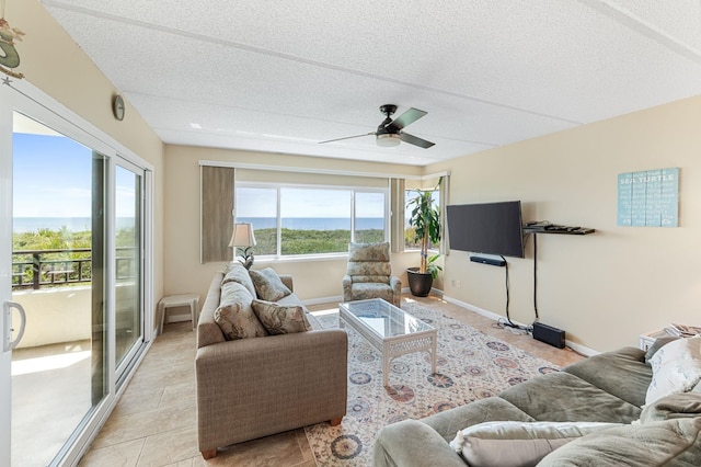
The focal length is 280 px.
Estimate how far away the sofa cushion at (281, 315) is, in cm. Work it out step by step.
Edge pixels: (255, 315), (309, 323)
Physical size ≈ 37.3 cm
Size in the image = √((309 - 255)² + (323 - 315)²) = 55 px
Distance from the camera = focal length × physical size / size in the image = 280 × 37.3 / 55 = 189.9 cm
